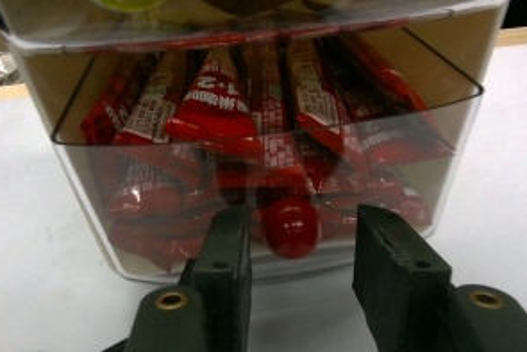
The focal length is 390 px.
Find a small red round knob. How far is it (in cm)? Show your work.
Location: (290, 226)
Opposite edges: (290, 195), (290, 258)
Size in pixels = 258 - 195 = 63 px
Actual size ~ 1.5 cm
Depth = focal length * actual size / size in pixels = 390 * 1.5 / 63 = 9.3 cm
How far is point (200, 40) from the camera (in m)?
0.089
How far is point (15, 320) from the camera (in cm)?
15.6
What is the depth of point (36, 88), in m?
0.096
